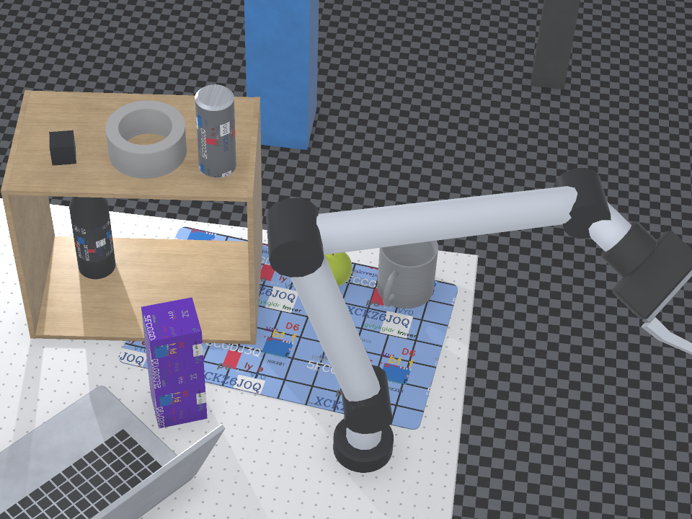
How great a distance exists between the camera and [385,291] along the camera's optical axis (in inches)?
89.38

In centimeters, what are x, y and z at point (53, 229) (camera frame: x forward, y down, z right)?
(239.7, -4.9, -47.9)

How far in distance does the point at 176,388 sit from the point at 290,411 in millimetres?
189

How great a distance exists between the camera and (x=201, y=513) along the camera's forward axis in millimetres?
2070

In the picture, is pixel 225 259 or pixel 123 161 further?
pixel 225 259

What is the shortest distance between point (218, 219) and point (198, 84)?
0.502 metres

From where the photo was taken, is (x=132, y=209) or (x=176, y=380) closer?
(x=176, y=380)

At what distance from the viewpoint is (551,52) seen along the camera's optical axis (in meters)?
3.819

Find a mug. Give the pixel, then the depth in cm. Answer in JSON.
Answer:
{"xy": [407, 279], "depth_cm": 228.6}

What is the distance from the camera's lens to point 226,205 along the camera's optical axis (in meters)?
3.574

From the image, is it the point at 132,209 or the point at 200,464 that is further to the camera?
the point at 132,209

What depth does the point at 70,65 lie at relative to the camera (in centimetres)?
391.2

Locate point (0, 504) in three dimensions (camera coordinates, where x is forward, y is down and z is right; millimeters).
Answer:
(2056, 344, -486)

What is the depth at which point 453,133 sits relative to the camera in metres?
3.776

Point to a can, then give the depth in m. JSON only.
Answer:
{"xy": [215, 130], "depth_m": 1.994}

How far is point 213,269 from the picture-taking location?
7.778 feet

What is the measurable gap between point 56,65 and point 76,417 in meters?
1.940

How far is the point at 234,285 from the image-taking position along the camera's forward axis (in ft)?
7.704

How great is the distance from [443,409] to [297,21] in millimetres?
1463
